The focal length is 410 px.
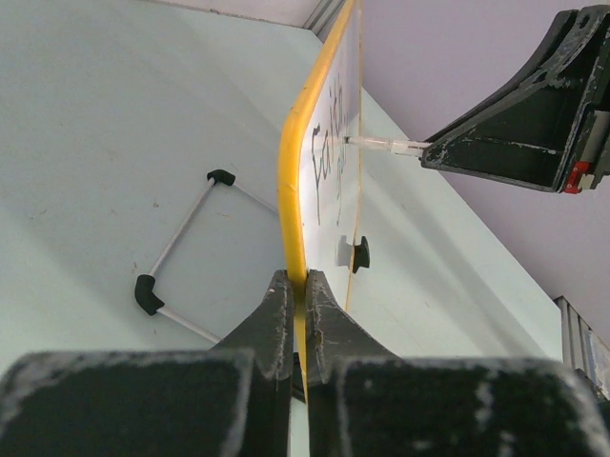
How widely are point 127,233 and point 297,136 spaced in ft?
0.636

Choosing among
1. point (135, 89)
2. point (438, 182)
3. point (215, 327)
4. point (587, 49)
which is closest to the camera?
point (587, 49)

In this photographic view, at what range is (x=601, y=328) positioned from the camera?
29.93 inches

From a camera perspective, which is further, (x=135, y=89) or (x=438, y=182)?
(x=438, y=182)

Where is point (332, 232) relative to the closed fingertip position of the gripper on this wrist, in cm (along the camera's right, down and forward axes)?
(1.4, -1.7, 6.2)

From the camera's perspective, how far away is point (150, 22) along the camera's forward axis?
460 millimetres

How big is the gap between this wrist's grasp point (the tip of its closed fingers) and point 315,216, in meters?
0.025

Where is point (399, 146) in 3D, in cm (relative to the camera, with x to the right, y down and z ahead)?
(6.4, -5.5, 27.5)

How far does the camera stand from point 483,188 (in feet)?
2.547

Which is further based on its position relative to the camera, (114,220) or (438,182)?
(438,182)

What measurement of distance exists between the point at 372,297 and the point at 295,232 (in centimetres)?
29.6

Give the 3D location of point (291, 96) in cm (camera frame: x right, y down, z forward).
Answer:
(-1.9, -18.4, 57.2)

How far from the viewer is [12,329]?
0.674 feet

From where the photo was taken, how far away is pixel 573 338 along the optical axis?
0.685 metres

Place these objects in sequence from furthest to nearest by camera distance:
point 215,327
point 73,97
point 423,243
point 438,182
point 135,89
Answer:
point 438,182 → point 423,243 → point 135,89 → point 73,97 → point 215,327

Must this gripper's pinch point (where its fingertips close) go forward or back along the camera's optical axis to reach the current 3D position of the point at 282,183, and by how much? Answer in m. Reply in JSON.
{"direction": "back", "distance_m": 0.024}

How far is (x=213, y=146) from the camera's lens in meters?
0.396

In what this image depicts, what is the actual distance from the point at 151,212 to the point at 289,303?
0.728 ft

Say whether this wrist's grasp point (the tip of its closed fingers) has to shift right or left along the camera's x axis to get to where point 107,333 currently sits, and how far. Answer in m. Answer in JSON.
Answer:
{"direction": "left", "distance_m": 0.112}

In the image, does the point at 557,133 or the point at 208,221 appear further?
the point at 208,221

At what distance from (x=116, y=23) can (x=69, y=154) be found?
206 millimetres

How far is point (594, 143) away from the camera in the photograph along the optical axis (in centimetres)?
23.1

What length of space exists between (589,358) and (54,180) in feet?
2.611

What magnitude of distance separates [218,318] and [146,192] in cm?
11.1

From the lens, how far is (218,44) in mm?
530

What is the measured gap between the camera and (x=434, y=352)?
41.9cm

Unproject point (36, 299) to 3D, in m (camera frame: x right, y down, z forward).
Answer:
(-0.145, 0.038, 0.221)
